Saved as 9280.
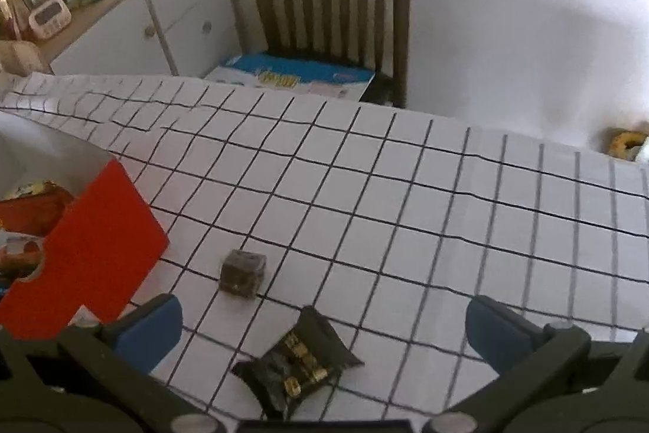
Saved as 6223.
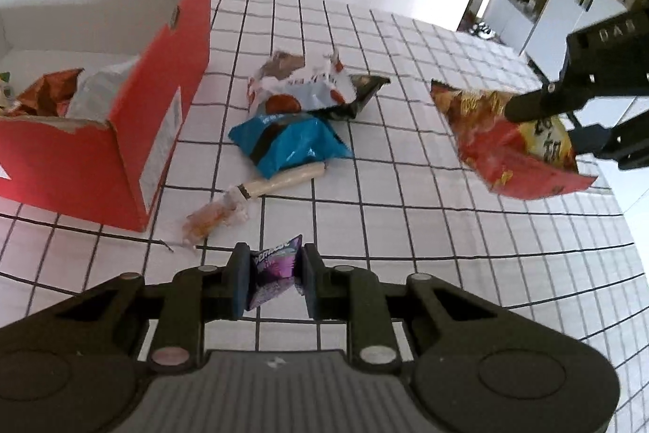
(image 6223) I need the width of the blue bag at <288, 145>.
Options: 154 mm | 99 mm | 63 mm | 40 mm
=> 40 mm
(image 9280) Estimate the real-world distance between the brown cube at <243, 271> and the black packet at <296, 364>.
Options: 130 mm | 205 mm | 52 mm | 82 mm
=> 82 mm
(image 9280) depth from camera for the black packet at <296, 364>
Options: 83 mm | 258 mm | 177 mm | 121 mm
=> 258 mm
